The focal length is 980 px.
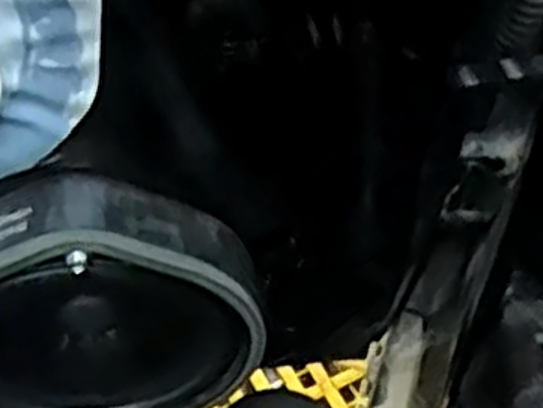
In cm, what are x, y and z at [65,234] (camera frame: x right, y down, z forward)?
(-8.3, 1.2, 40.0)

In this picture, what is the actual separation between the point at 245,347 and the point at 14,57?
191 mm

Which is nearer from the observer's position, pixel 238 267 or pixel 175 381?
pixel 238 267

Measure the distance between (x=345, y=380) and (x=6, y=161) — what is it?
0.69m

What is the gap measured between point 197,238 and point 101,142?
0.06 m

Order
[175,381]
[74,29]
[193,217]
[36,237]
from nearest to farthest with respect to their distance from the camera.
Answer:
1. [74,29]
2. [36,237]
3. [193,217]
4. [175,381]

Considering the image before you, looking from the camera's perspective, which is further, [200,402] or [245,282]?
[200,402]

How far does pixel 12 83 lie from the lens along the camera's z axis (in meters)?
0.37

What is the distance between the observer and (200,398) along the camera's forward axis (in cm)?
52.1

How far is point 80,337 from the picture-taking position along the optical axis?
49.3cm

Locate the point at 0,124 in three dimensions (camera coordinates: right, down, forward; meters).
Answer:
(-0.105, -0.031, 0.383)

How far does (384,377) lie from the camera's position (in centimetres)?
77.3

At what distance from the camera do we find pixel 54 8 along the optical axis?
34.9cm

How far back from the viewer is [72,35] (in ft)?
1.16

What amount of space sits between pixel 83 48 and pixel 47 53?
1.4 centimetres

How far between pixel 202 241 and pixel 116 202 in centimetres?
4.3

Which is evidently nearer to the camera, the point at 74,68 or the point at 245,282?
the point at 74,68

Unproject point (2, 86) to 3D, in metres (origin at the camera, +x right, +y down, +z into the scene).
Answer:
(-0.100, -0.044, 0.367)

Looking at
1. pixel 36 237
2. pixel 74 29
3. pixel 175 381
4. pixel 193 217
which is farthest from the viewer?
pixel 175 381

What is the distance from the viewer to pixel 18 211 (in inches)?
16.38

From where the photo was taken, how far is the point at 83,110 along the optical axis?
0.39 m

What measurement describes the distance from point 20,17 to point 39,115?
4.4cm

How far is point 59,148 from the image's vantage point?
400mm
